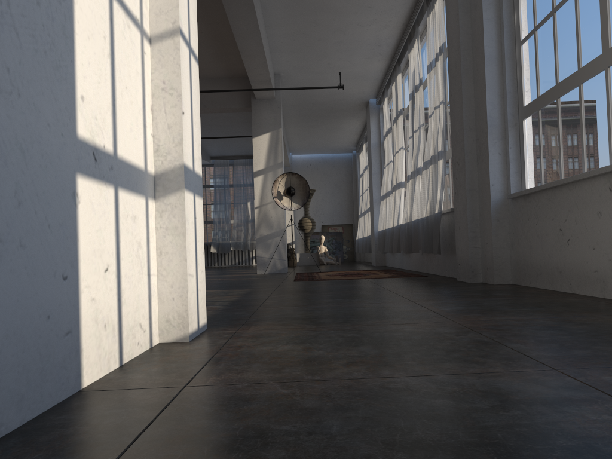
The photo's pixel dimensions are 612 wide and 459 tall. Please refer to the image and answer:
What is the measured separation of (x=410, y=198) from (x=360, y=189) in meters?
9.56

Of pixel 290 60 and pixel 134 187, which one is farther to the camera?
pixel 290 60

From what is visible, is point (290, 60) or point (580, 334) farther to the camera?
point (290, 60)

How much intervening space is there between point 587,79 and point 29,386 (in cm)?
398

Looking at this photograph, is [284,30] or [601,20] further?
[284,30]

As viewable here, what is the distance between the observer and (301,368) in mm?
1732

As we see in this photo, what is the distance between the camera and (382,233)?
11821mm

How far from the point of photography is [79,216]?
159cm

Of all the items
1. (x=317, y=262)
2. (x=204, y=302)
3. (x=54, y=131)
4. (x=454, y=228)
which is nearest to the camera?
(x=54, y=131)

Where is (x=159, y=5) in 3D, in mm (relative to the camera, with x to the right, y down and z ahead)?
(-766, -1067, 2393)

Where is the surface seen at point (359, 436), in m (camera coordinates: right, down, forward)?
(0.06, 0.40, 1.08)

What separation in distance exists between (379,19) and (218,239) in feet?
39.5

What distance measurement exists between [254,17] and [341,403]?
6.55m

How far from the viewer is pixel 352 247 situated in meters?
19.3

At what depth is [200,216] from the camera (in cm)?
271

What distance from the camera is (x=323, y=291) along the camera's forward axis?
16.8ft

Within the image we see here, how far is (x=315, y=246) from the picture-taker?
19.2 m

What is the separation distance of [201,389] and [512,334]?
1.36m

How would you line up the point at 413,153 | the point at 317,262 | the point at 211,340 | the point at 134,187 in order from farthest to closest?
the point at 317,262
the point at 413,153
the point at 211,340
the point at 134,187

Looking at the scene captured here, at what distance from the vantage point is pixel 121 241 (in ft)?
6.33

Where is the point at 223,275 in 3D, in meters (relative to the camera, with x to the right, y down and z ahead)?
(-2.06, 0.67, 10.42)

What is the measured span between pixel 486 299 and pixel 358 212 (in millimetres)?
15203

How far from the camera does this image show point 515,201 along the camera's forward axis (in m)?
5.00
